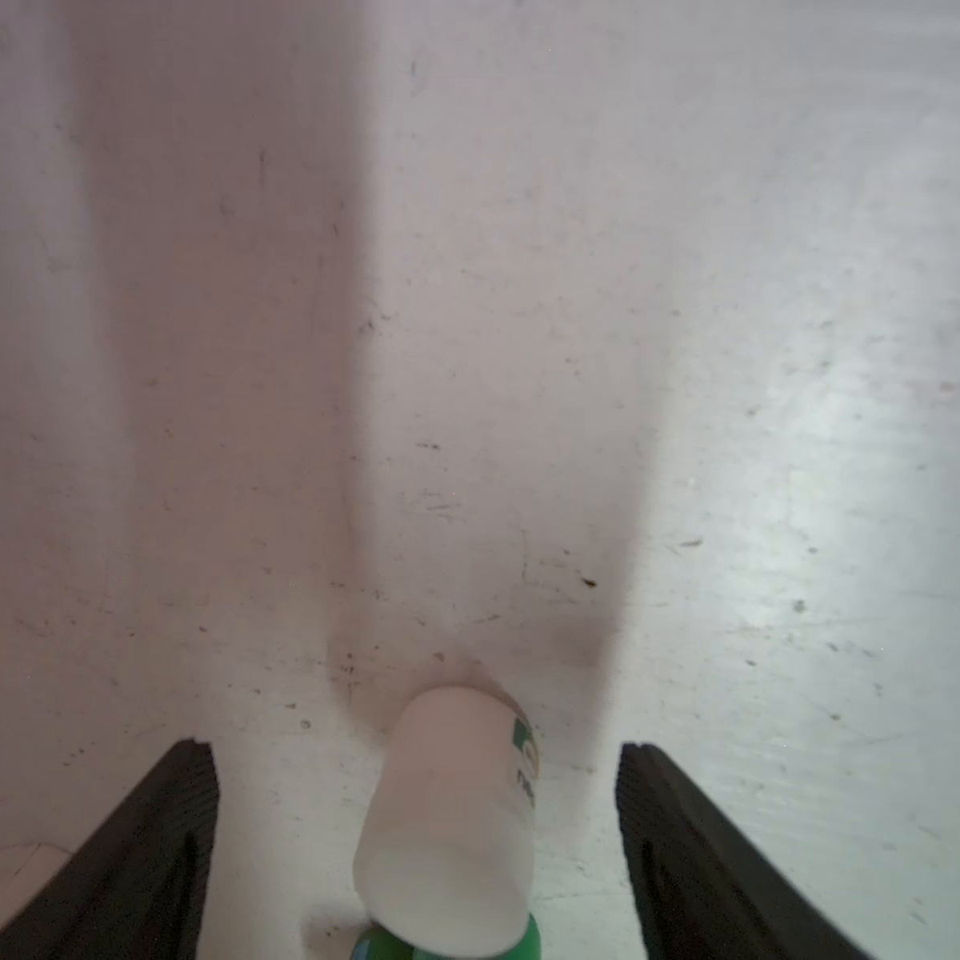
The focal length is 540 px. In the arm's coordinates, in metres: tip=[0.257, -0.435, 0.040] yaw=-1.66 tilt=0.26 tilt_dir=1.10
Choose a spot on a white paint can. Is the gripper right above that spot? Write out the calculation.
White paint can: at (448, 832)
Going straight down, the gripper lands at: (435, 762)
Gap right in the image ≈ 0.004 m
Gap up in the image ≈ -0.005 m
Image right, in the arm's axes = (cos(yaw), sin(yaw)) = (cos(-1.66), sin(-1.66)) = (-0.089, -0.996)
Image up, in the arm's axes = (-sin(yaw), cos(yaw)) = (0.996, -0.089)
Move = gap right * image right + gap up * image up = 0.004 * (-0.089, -0.996) + (-0.005) * (0.996, -0.089) = (-0.005, -0.004) m
Target = tip + move = (0.257, -0.435) + (-0.005, -0.004) = (0.252, -0.439) m
Distance to move = sqrt((-0.005)^2 + (-0.004)^2) = 0.006 m
Lined up (within 0.02 m)? 0.006 < 0.02, so yes
